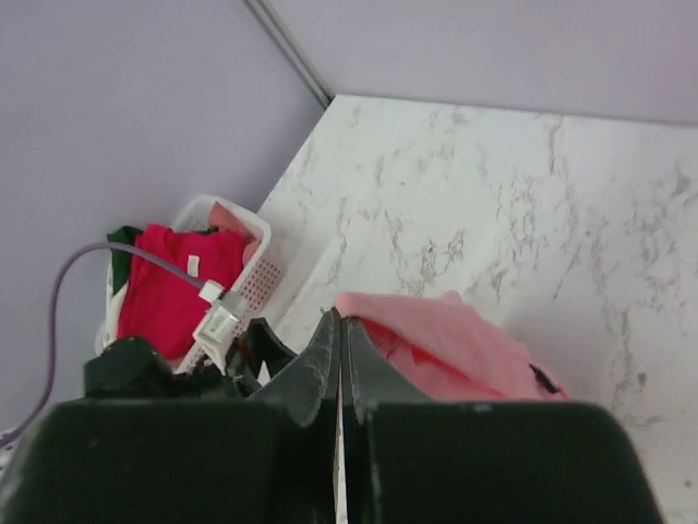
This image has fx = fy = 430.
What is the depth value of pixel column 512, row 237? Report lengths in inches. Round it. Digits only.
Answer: 23
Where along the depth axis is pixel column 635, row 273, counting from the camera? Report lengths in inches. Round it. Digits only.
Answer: 19
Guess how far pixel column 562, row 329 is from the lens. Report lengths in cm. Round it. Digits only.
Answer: 49
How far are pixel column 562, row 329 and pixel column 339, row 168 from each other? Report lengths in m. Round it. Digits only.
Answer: 0.49
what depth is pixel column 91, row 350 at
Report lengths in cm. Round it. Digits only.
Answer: 79
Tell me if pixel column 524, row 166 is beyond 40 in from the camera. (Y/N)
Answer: N
